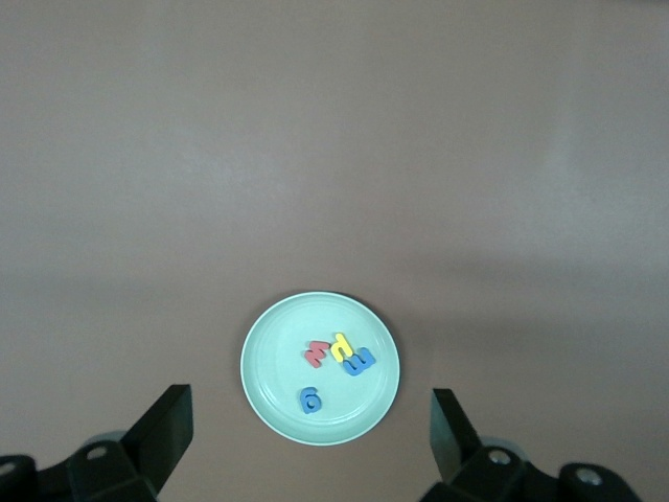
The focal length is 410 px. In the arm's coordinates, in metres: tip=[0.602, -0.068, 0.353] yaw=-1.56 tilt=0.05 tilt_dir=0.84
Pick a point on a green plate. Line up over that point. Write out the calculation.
Green plate: pixel (272, 397)
Going straight down, the gripper lands at: (340, 288)
Offset right in the picture ≈ -0.092 m
Offset up in the picture ≈ -0.144 m
Picture right, in the arm's axes = (cos(yaw), sin(yaw)) = (cos(-1.56), sin(-1.56)) = (0.011, -1.000)
Picture up, in the arm's axes = (-sin(yaw), cos(yaw)) = (1.000, 0.011)
Move = offset right × picture right + offset up × picture up = -0.092 × (0.011, -1.000) + (-0.144) × (1.000, 0.011) = (-0.145, 0.090) m
Target = tip + move = (0.602, -0.068) + (-0.145, 0.090) = (0.457, 0.022) m
Distance to move = √((-0.145)² + 0.090²) = 0.171 m
Lined up before the move (within 0.02 m)? 0.171 ≥ 0.02, so no
